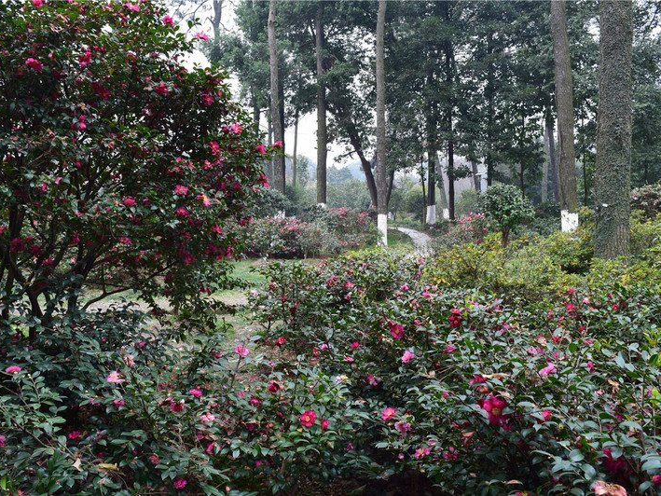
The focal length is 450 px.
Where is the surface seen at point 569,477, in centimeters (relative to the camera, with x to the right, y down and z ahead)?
(68, 65, 129)

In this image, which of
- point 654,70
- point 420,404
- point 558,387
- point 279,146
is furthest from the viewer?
point 654,70

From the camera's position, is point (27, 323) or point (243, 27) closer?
point (27, 323)

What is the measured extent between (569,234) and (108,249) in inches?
290

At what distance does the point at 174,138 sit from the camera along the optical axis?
2837mm

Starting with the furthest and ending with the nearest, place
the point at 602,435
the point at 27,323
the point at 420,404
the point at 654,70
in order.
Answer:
the point at 654,70 → the point at 27,323 → the point at 420,404 → the point at 602,435

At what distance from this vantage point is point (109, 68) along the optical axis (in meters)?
2.44

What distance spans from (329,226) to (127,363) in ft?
41.6

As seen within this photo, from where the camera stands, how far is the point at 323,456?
1914mm

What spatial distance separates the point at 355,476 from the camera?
7.64 feet

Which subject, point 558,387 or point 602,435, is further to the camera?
point 558,387

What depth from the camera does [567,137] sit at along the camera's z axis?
10594mm

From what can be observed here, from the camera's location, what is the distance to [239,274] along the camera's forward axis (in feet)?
29.7

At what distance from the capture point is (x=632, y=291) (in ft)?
10.2

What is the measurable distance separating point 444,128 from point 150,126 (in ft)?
56.1

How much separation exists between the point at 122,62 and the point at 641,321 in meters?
3.39

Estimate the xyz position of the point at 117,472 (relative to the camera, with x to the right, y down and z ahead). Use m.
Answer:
(-0.75, 0.79, 1.56)

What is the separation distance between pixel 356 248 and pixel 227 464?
1150 centimetres

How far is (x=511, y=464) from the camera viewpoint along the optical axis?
1.50m

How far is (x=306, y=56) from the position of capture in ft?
62.2

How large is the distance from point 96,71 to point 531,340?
270 centimetres

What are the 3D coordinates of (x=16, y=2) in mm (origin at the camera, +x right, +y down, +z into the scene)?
(-1695, -1325, 2367)

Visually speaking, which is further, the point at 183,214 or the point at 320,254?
the point at 320,254
